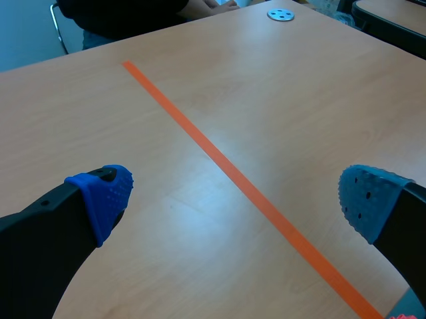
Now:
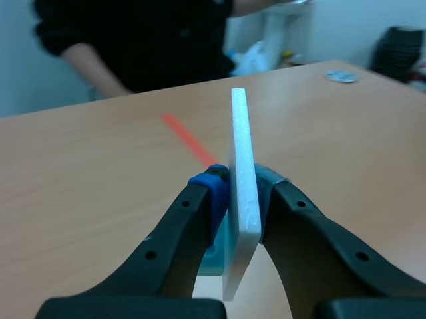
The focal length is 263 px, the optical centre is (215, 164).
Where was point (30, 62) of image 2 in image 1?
out of view
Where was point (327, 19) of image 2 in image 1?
out of view
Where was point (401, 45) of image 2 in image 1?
out of view
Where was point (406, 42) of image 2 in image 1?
out of view
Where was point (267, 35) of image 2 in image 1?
out of view
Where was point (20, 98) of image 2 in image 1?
out of view
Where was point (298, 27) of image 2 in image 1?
out of view
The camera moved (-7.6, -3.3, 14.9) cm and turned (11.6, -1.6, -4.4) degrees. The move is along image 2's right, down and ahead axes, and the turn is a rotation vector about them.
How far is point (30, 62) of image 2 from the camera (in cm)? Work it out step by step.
In image 1: out of view, so can't triangulate
Depth by eye ≈ 79.0 cm
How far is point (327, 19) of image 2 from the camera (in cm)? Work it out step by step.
In image 1: out of view, so can't triangulate
Depth by eye ≈ 142.6 cm
